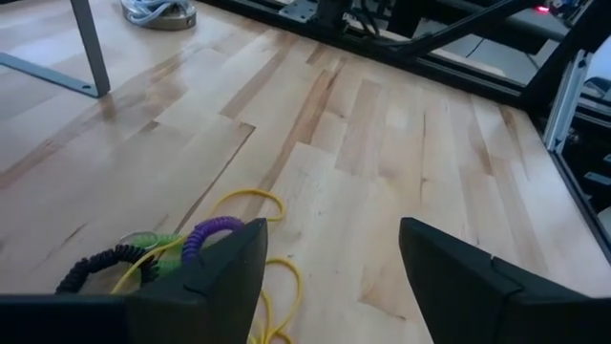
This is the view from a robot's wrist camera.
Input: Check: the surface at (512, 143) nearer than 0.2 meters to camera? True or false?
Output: false
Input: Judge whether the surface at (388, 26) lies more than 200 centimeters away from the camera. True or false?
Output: false
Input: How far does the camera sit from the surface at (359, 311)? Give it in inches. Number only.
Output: 8
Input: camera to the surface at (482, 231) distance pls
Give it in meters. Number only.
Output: 0.28
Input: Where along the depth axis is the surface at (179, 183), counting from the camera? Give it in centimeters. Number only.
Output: 24
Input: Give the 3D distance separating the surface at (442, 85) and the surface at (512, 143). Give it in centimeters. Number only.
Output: 15
